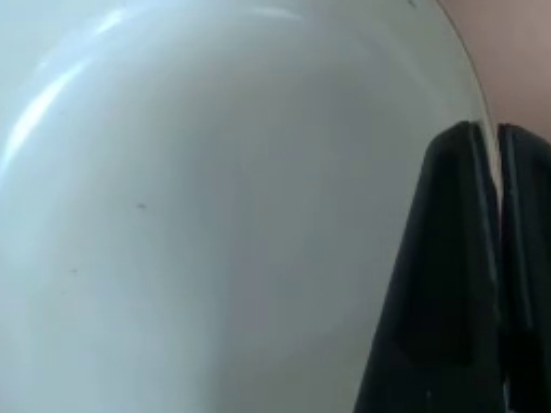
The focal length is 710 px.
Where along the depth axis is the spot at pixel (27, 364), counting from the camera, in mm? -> That's 168 millimetres.
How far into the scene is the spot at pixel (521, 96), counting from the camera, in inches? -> About 8.6 inches.
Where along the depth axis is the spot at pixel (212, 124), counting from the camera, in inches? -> Somewhere near 6.5 inches.
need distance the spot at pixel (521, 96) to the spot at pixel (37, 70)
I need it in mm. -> The distance is about 139 millimetres.
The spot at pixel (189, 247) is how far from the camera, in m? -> It's 0.164 metres away.
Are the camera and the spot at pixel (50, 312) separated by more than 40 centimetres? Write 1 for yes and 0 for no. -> 0
